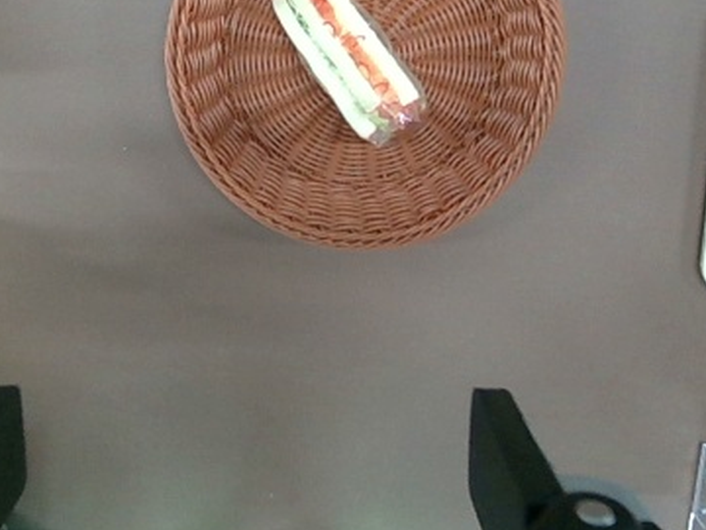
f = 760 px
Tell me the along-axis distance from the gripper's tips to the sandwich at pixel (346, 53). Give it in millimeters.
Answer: The sandwich at pixel (346, 53): 370 millimeters.
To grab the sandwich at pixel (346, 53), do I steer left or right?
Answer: The sandwich at pixel (346, 53)? right.
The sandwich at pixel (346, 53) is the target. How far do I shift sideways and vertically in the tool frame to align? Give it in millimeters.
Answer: Go 39 millimeters to the right and 61 millimeters up.
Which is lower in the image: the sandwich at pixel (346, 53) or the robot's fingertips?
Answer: In the image, the robot's fingertips appear lower than the sandwich at pixel (346, 53).
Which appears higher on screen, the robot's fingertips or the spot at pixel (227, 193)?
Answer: In the picture, the spot at pixel (227, 193) appears higher than the robot's fingertips.
